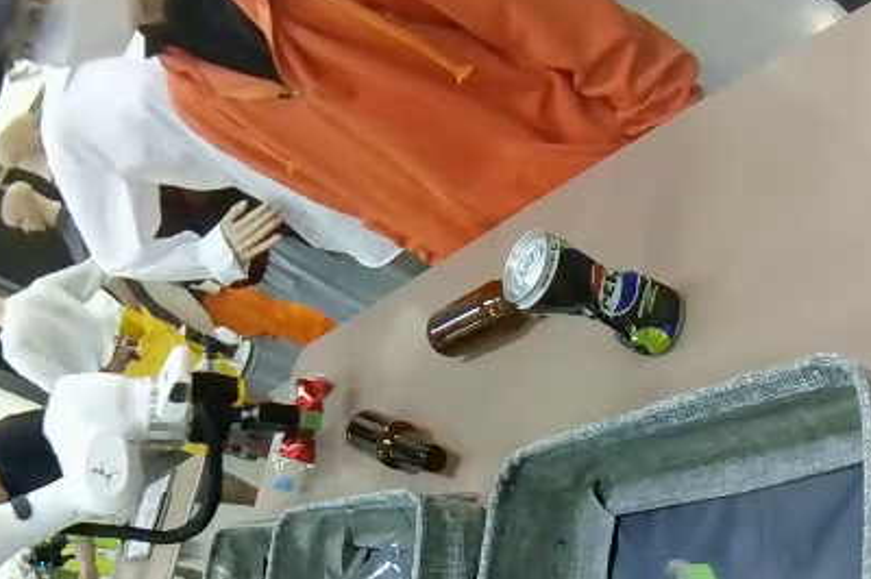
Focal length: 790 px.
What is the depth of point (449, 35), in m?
0.75
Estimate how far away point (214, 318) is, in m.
3.06
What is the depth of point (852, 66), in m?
0.49
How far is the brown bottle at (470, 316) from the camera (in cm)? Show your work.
Real span ≈ 5.6 cm
Edges: (461, 299), (487, 347)
Apparent span = √((487 − 461)² + (347 − 299)²) = 55 px
Depth = focal length × real span / apparent span = 790 × 5.6 / 55 = 80.4 cm
